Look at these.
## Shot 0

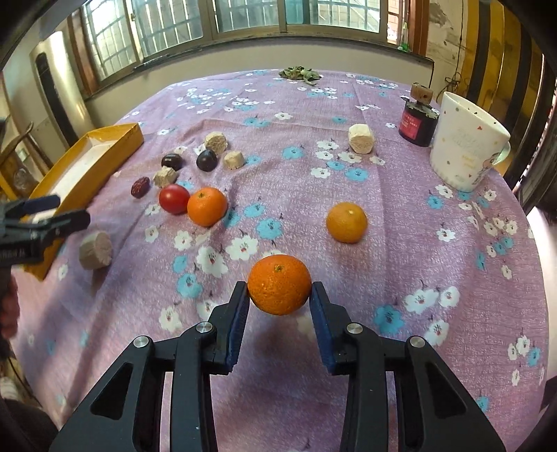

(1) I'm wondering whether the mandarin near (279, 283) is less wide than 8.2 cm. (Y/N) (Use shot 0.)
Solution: Y
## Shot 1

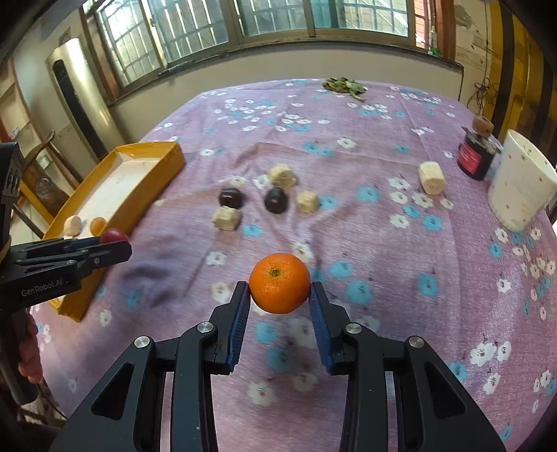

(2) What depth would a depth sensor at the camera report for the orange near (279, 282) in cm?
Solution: The z-distance from the camera to the orange near (279, 282) is 10.8 cm.
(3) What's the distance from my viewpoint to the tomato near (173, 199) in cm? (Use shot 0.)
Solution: The range from the camera to the tomato near (173, 199) is 18.3 cm.
